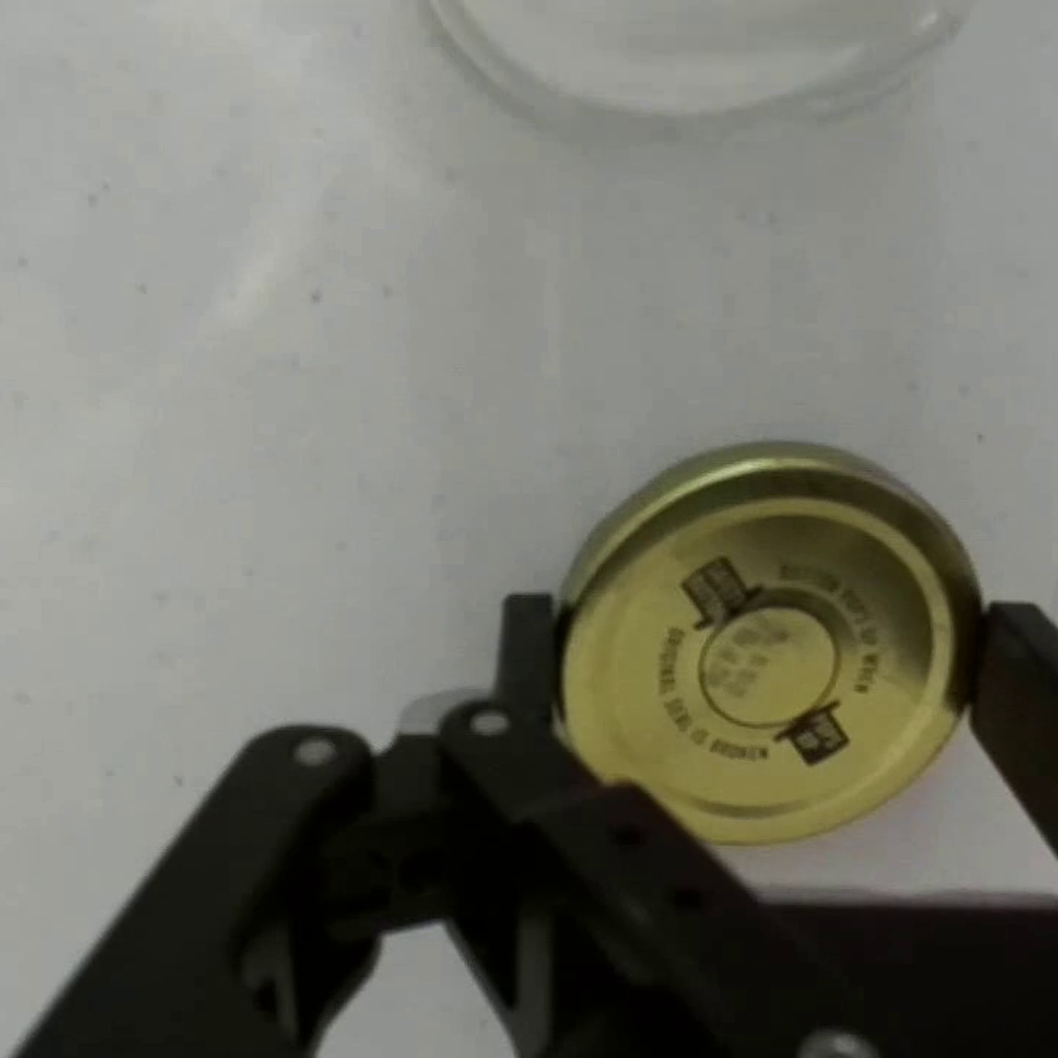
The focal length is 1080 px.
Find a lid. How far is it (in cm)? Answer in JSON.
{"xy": [670, 691], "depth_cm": 16.8}
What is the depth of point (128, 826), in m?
0.173
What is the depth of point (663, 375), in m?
0.173
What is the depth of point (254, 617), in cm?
17.1
